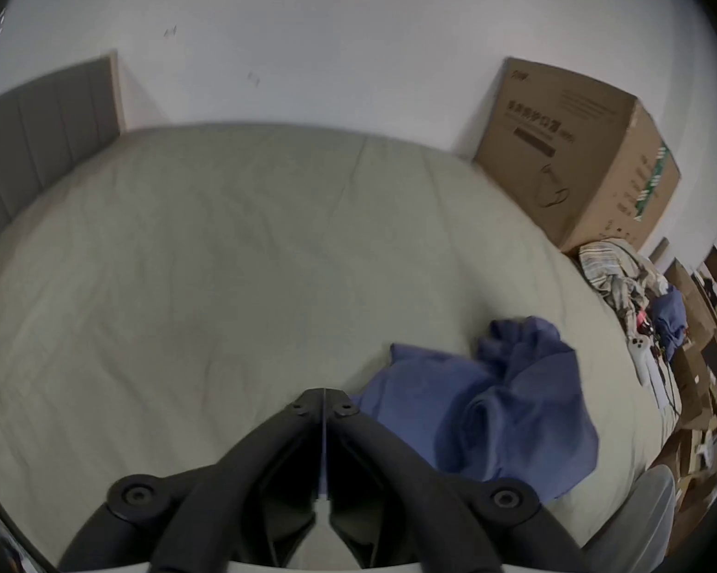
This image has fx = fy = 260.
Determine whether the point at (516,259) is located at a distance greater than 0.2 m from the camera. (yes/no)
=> Yes.
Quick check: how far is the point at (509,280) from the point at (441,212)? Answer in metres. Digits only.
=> 0.20
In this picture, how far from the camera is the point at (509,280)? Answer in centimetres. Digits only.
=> 42
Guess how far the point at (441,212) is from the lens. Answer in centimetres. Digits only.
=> 52
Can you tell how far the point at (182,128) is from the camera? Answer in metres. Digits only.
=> 0.65
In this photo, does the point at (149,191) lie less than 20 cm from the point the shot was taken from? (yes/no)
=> No.
